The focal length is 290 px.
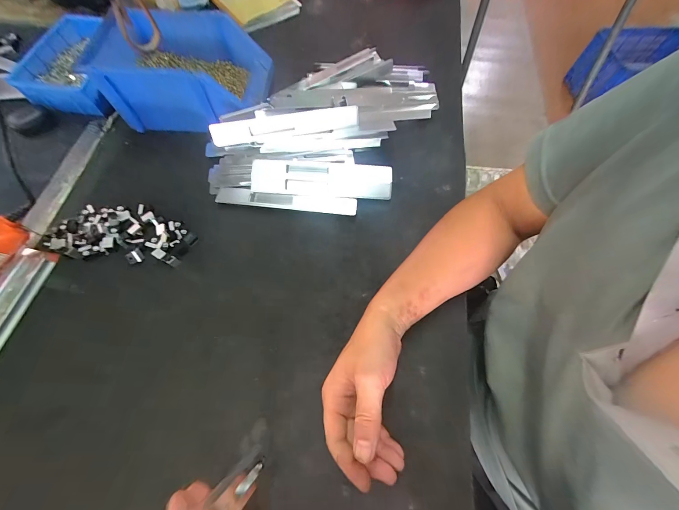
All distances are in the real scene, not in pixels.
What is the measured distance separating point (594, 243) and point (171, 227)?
480 mm

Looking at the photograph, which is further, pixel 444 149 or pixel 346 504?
pixel 444 149

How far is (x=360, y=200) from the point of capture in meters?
0.430

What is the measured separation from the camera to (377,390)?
254mm

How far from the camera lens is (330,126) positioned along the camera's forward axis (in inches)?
16.69

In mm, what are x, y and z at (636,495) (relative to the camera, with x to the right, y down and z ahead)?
(183, 149, 177)

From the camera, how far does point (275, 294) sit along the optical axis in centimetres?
38.8

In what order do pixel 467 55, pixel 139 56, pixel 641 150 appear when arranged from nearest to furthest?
1. pixel 641 150
2. pixel 139 56
3. pixel 467 55

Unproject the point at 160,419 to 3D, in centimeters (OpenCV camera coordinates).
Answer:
(-20.2, 18.6, 32.4)

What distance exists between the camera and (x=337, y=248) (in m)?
0.407

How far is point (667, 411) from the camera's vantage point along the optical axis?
0.170 m

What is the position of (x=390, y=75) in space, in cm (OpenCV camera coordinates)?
(9.2, -32.5, 51.9)

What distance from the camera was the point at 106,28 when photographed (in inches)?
17.37

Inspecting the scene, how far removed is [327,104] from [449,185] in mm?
228

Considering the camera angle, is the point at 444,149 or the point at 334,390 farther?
the point at 444,149

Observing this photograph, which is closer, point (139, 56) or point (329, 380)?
point (329, 380)

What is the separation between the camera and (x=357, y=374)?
0.853 ft

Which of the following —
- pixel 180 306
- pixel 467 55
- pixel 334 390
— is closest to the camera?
pixel 334 390

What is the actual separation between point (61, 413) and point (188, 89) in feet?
1.428

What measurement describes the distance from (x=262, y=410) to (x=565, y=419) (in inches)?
11.83

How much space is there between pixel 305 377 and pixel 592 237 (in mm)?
314

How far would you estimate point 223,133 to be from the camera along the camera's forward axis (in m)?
0.395

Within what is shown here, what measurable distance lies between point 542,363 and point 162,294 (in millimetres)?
446
